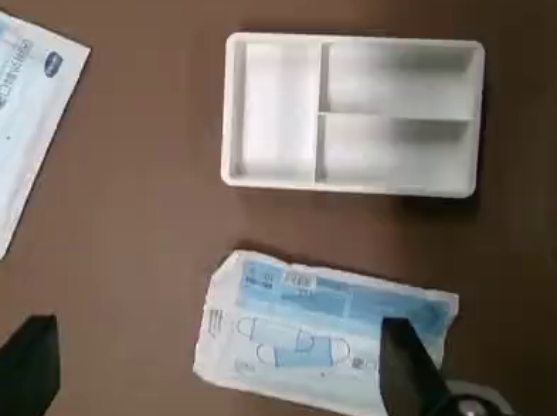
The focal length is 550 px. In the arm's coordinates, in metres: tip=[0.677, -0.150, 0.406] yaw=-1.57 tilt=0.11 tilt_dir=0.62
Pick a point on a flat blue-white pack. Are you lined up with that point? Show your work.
Flat blue-white pack: pixel (323, 319)
Spot straight below the gripper: (276, 188)
Error right in the image ≈ 0.046 m
Error up in the image ≈ -0.132 m
Image right, in the arm's axes = (cos(yaw), sin(yaw)) = (cos(-1.57), sin(-1.57)) = (0.001, -1.000)
Image up, in the arm's axes = (-sin(yaw), cos(yaw)) = (1.000, 0.001)
Move = error right × image right + error up × image up = 0.046 × (0.001, -1.000) + (-0.132) × (1.000, 0.001) = (-0.132, -0.046) m
Target = tip + move = (0.677, -0.150) + (-0.132, -0.046) = (0.545, -0.196) m
Length of the move = √((-0.132)² + (-0.046)²) = 0.140 m
Lined up (within 0.02 m)? 0.140 ≥ 0.02, so no
